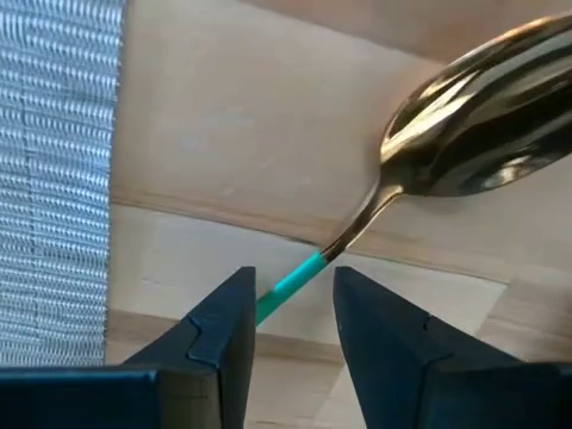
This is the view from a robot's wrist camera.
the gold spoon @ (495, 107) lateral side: Right.
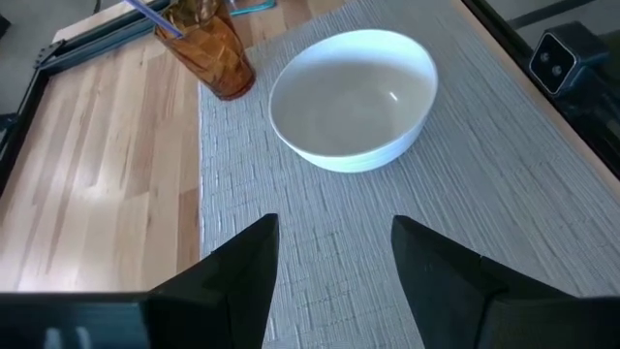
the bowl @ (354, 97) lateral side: Right.
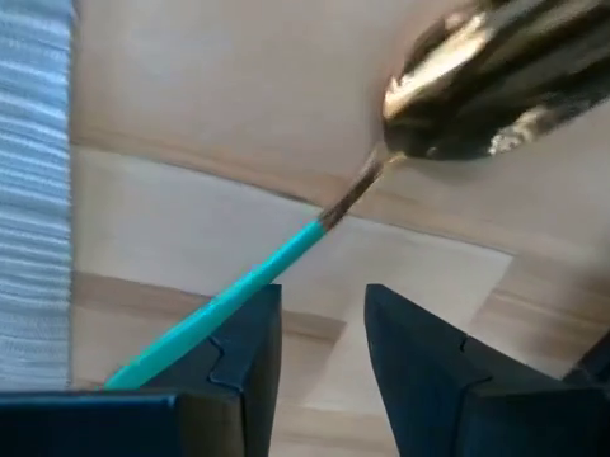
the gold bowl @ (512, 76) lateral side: Right.
